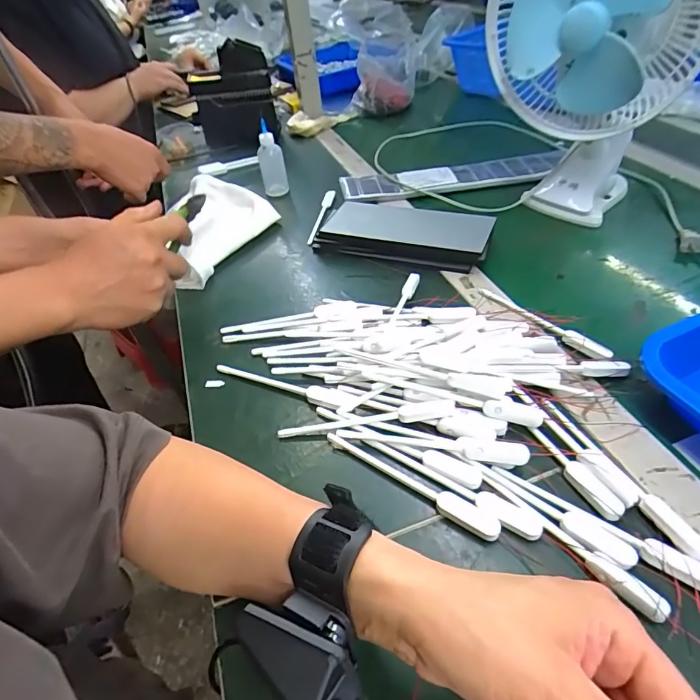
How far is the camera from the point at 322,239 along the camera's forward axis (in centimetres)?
57.4

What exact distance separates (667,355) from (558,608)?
0.892ft

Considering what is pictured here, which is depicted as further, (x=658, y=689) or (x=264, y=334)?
(x=264, y=334)

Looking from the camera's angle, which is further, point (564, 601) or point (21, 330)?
point (21, 330)

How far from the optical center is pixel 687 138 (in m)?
0.790

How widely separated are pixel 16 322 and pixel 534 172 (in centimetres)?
66.8

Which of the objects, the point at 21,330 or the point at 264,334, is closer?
the point at 21,330

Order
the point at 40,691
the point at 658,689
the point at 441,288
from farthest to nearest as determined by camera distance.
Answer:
the point at 441,288
the point at 40,691
the point at 658,689

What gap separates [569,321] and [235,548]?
35.7 centimetres

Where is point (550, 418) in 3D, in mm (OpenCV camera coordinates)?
(157, 54, 357)

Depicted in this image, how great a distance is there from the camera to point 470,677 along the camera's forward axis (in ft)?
0.579

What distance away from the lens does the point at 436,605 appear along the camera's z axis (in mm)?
189

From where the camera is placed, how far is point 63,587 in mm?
245

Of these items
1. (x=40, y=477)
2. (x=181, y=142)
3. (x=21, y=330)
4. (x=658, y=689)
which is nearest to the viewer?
(x=658, y=689)

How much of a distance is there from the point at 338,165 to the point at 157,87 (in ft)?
1.934

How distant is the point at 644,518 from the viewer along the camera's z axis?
0.307 m

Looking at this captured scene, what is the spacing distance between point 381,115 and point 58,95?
56.2 centimetres

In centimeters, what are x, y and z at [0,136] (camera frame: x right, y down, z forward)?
(-34.9, -21.4, 45.7)

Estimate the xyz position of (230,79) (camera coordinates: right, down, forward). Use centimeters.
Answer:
(-21.6, -49.1, 82.9)

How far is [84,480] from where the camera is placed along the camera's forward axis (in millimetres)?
258

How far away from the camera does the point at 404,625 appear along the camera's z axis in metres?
0.193

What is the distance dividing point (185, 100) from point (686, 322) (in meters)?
1.106

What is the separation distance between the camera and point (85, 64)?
37.75 inches
